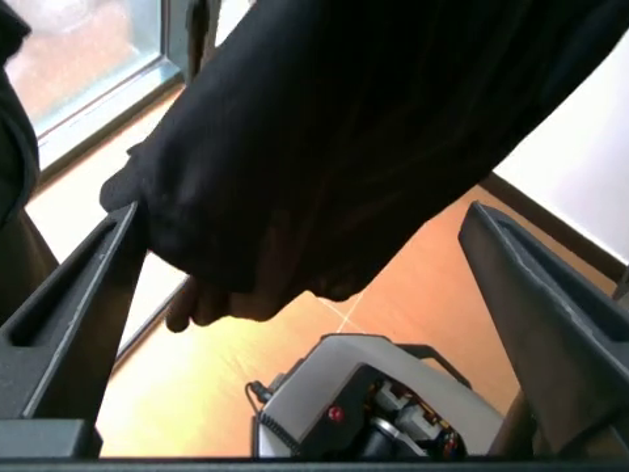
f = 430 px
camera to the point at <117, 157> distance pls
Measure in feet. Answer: 4.1 feet.
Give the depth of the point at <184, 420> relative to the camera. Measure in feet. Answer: 3.4 feet.
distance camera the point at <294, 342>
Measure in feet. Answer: 4.0 feet.
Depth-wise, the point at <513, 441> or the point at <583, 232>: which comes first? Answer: The point at <513, 441>.
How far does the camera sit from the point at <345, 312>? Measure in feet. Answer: 4.3 feet.
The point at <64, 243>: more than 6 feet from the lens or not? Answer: No.
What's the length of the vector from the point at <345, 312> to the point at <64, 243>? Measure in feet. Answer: 2.7 feet.
